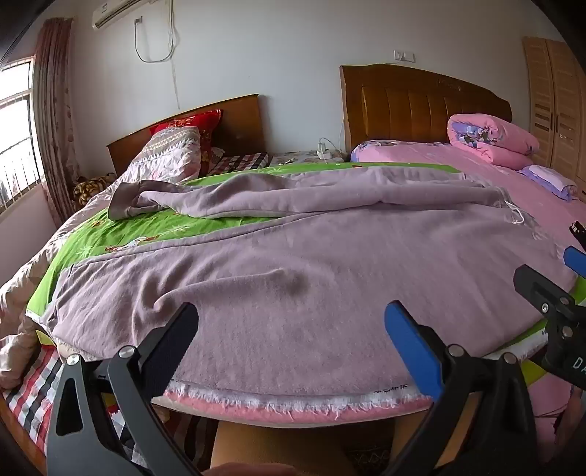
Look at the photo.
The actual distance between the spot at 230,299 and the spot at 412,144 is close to 1466 millimeters.
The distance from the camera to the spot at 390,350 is 140 millimeters.
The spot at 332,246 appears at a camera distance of 252 millimeters.
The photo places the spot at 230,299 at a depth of 199 millimeters.
